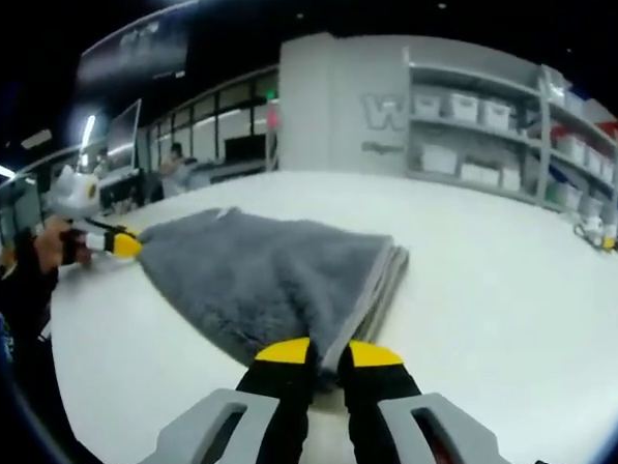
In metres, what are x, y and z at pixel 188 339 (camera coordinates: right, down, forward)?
(-0.096, 0.083, 0.139)

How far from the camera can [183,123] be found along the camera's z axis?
4450 mm

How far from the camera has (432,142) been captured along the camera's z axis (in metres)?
2.18

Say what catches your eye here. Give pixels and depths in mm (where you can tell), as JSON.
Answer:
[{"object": "person", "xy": [173, 169], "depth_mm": 2538}, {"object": "towel", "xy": [273, 277]}]

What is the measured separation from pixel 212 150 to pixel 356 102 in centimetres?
346.4

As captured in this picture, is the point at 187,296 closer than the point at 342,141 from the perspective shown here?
Yes

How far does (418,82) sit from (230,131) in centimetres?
372.2

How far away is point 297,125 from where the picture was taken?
2806mm

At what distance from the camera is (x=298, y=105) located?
8.842 ft

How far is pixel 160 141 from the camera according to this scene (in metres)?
4.37

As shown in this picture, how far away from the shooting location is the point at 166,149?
178.03 inches

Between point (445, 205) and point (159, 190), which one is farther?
point (159, 190)

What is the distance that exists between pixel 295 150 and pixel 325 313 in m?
3.07

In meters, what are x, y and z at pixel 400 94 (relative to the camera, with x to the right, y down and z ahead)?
(1.081, -1.704, 2.141)

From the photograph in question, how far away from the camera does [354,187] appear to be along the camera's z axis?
0.72 meters

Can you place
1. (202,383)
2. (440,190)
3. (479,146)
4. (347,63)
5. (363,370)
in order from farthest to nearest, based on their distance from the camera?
(347,63) > (479,146) > (440,190) > (202,383) > (363,370)

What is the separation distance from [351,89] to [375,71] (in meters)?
0.41

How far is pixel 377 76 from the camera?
2.17 meters
